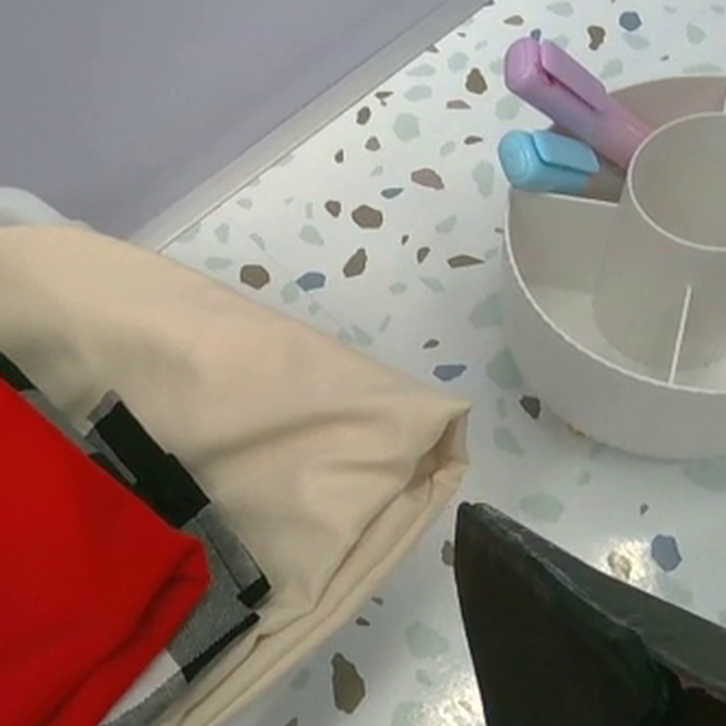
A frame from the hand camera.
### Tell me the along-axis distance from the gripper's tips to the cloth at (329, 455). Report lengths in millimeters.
approx. 92 millimeters

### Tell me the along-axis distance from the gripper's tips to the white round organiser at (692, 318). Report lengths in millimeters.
approx. 156 millimeters

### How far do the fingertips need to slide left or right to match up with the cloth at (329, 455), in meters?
right 0.035 meters

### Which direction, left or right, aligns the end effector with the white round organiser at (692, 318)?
right

